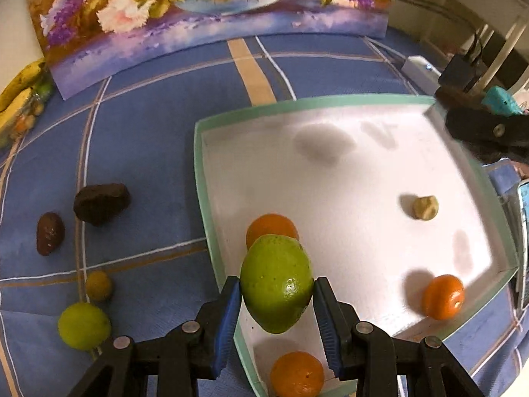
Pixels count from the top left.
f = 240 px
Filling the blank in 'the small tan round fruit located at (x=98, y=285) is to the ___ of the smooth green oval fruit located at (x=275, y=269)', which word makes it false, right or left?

Right.

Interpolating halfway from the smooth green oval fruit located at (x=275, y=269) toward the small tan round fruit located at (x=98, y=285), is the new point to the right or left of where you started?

Left.

